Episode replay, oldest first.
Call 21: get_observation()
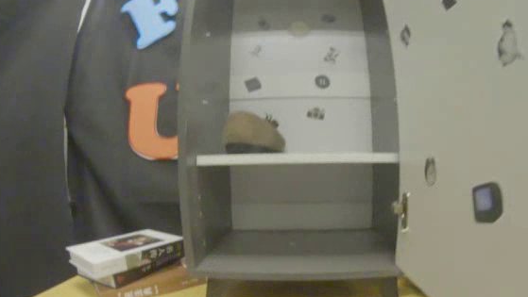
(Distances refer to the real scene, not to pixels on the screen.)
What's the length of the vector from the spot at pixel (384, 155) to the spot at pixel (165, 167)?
Approx. 69.1 cm
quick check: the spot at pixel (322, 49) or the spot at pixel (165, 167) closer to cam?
The spot at pixel (322, 49)
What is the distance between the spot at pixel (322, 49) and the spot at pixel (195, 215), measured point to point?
Approx. 54.5 cm
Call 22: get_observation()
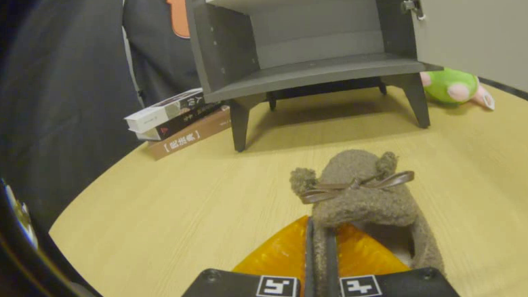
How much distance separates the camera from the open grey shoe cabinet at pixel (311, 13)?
Approx. 44.2 cm
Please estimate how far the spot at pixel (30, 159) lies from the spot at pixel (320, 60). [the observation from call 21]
Approx. 100.5 cm
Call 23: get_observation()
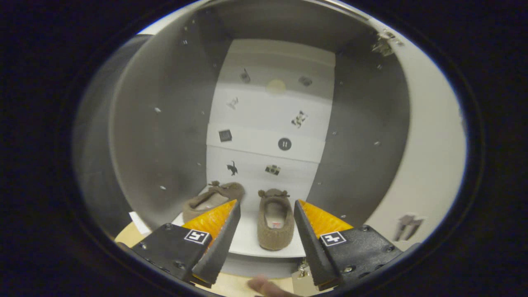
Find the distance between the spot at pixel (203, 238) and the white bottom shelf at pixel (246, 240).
Approx. 20.2 cm
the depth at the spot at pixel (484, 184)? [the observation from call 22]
Approx. 14.8 cm
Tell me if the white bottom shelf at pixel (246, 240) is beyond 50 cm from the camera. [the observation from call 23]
No
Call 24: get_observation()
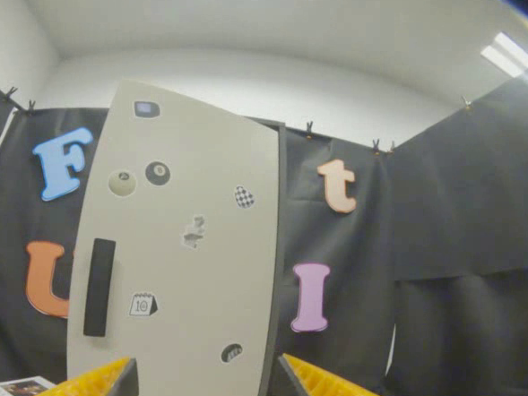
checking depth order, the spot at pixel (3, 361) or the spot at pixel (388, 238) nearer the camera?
The spot at pixel (3, 361)
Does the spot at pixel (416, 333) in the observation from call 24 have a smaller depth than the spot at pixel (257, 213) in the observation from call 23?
No
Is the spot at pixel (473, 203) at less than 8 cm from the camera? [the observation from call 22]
No
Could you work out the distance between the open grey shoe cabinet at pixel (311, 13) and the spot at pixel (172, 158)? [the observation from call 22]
Approx. 52.8 cm
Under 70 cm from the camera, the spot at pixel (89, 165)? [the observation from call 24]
No
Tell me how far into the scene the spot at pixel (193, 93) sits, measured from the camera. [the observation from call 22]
Approx. 53.9 cm
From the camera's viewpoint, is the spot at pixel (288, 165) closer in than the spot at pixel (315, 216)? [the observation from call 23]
No
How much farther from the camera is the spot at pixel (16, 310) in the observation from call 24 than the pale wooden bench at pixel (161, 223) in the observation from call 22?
41.6 cm
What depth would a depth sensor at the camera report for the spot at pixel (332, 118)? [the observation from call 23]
Approx. 32.1 cm
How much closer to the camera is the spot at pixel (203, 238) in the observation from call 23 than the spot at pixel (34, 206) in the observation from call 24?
80.9 cm
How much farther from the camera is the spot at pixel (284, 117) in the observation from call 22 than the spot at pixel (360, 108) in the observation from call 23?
34.4 cm
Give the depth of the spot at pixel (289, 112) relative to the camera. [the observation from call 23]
Approx. 33.2 cm
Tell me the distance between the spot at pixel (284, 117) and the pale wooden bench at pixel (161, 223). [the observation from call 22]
Approx. 40.3 cm
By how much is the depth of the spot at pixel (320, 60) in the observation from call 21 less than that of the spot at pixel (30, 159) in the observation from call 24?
22.8 cm
